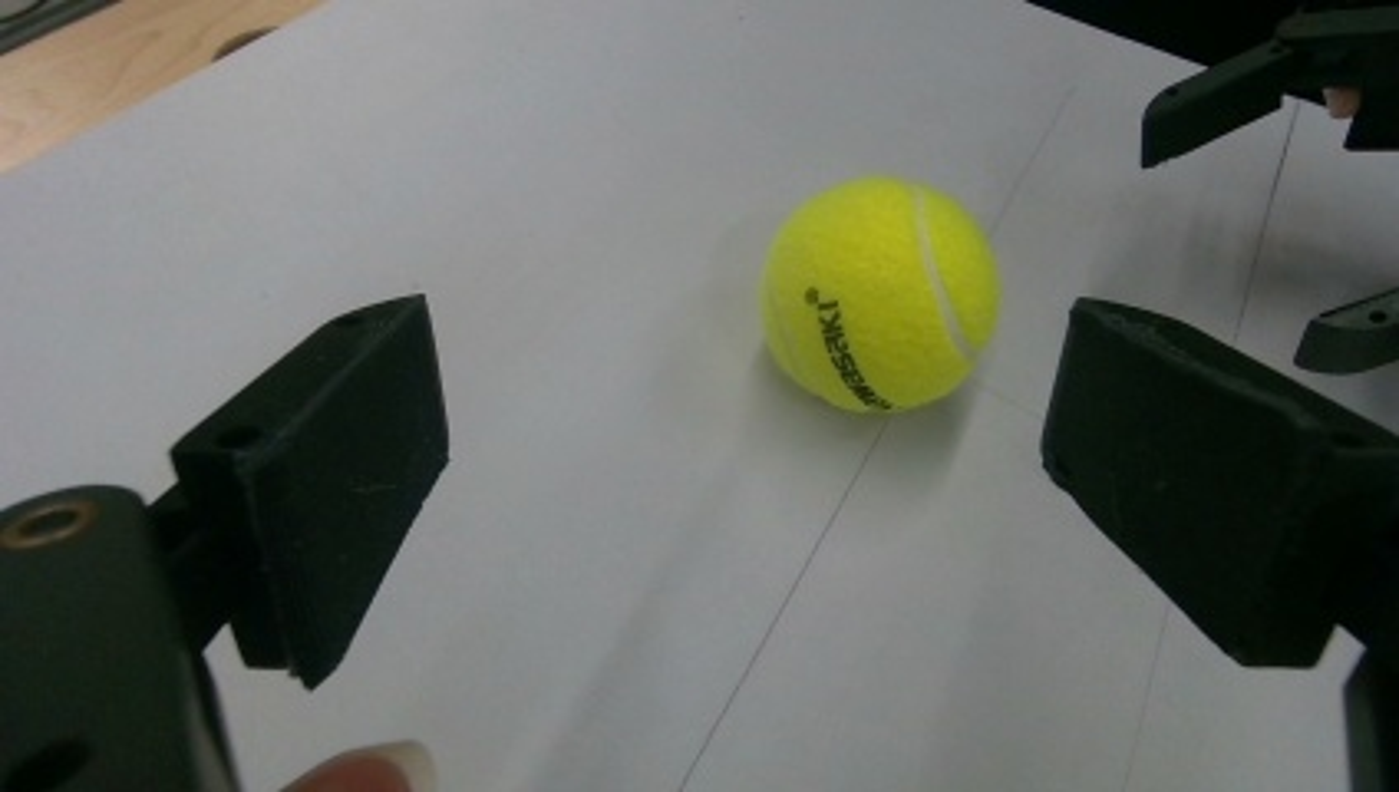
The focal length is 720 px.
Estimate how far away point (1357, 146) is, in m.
0.22
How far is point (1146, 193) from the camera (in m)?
0.30
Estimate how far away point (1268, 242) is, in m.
0.29
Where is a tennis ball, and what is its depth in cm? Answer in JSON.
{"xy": [882, 285], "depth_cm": 17.5}
